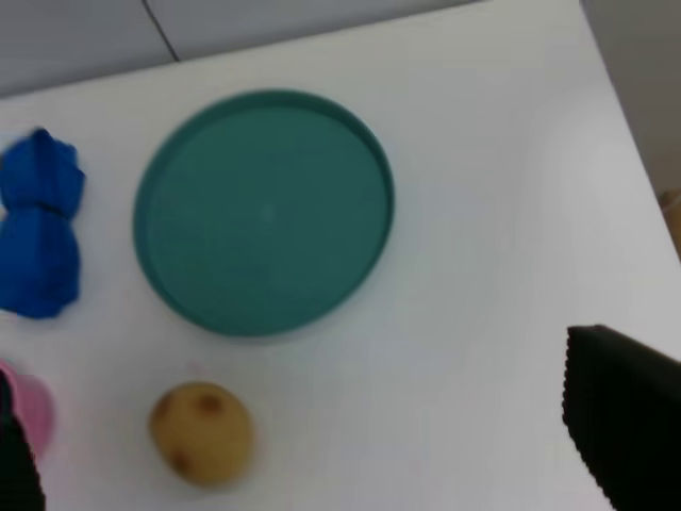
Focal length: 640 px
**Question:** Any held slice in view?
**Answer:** nope

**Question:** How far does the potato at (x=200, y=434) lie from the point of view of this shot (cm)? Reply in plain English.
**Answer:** It's 42.4 centimetres away.

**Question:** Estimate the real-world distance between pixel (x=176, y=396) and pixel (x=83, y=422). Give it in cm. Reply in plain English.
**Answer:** It comes to 10.3 centimetres.

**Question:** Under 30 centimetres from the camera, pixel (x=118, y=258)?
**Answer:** nope

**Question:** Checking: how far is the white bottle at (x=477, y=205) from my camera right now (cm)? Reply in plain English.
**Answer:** The camera can't see the white bottle from here.

